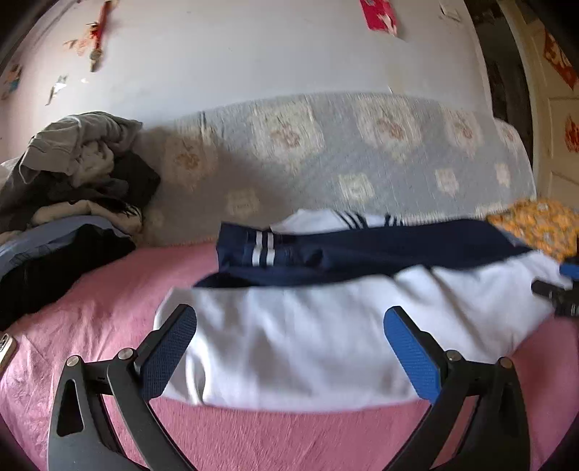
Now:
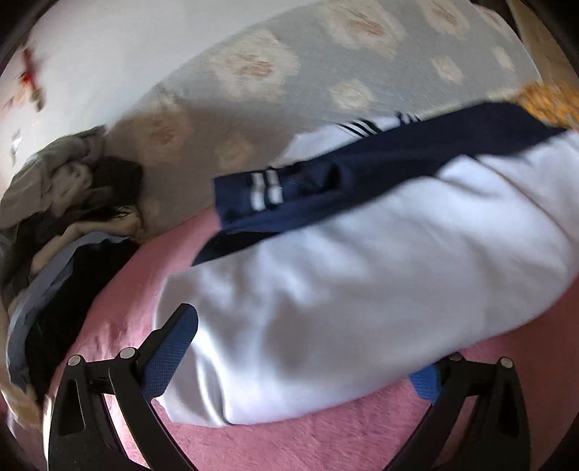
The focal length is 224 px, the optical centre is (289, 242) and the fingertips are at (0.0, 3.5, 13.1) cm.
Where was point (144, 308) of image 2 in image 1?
[134, 303]
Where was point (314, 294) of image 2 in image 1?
[283, 337]
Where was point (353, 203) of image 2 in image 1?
[325, 281]
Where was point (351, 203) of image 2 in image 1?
[323, 281]
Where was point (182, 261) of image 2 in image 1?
[178, 279]
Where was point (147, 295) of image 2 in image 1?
[137, 294]
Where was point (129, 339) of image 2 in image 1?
[113, 322]
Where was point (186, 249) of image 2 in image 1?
[182, 271]
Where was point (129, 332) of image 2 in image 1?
[114, 317]
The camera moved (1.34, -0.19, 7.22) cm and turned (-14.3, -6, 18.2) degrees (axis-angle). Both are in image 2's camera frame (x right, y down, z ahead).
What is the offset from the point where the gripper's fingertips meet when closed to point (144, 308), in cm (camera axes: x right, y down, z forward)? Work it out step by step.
Match in image 1: (134, 303)
Lens distortion: noticeable, but triangulation still works here
Corrected for the turn = (134, 303) rotated by (14.3, 6, -18.2) degrees = (189, 281)
Parallax in x = 189 − 144 = 45 px
Pixels from centre = 189 − 289 = -100 px
Depth = (focal length × move right − pixels from centre × move ahead) / parallax = (224 × 1.34 − (-100) × 7.22) / 45 = (300.16 − (-722)) / 45 = 1022.16 / 45 = 22.7 cm
Right of the camera ≈ -18.0 cm
Down from the camera ≈ 8.1 cm
Offset = (right, down, depth) − fingertips = (-18.0, 8.1, 22.7) − (0.0, 3.5, 13.1) = (-18.0, 4.6, 9.6) cm
Would the fingertips close on that exact spot? no
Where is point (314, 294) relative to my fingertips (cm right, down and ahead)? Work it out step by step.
Match in image 1: (283, 337)
Lens distortion: too large to triangulate
Depth ≈ 13.0 cm
Right of the camera = (x − centre x) × depth / focal length = (314 − 289) × 13.0 / 224 = 1.5 cm
Down from the camera = (y − centre y) × depth / focal length = (294 − 242) × 13.0 / 224 = 3.0 cm
Offset = (right, down, depth) − fingertips = (1.5, 3.0, 13.0) − (0.0, 3.5, 13.1) = (1.5, -0.5, -0.1) cm
Would the fingertips close on that exact spot? yes
